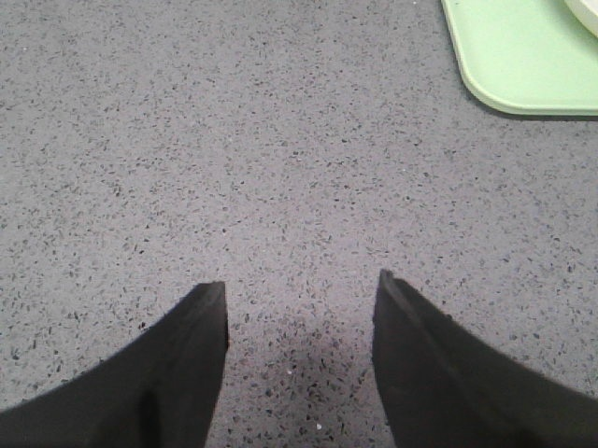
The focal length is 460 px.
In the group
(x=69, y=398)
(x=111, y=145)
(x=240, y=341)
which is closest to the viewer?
(x=69, y=398)

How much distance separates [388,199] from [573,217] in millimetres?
104

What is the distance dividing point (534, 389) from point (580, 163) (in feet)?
0.84

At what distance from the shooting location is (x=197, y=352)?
0.09 meters

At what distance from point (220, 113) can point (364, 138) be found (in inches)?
3.59

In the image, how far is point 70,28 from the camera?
32.5 centimetres

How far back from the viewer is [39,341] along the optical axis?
21.3 centimetres

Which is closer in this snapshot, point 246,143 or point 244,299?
point 244,299

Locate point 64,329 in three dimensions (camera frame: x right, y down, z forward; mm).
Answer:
(-111, 59, 217)

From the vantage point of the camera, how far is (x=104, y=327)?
8.55 inches

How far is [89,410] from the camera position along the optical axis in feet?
0.21

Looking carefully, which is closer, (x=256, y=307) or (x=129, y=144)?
(x=256, y=307)

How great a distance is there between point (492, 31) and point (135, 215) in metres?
0.28

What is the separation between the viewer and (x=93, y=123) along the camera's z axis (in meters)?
0.28

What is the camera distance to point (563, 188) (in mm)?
270

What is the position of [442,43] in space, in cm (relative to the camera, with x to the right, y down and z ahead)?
(10.2, -11.5, 33.0)

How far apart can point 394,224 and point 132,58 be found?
0.21m

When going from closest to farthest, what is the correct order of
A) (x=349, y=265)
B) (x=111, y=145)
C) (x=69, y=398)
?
(x=69, y=398)
(x=349, y=265)
(x=111, y=145)

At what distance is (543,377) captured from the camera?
2.86 inches

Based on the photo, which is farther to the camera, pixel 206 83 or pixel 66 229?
pixel 206 83

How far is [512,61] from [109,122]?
0.892 ft

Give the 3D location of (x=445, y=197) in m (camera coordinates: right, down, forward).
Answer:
(0.083, -0.003, 0.262)

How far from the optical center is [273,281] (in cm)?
23.1
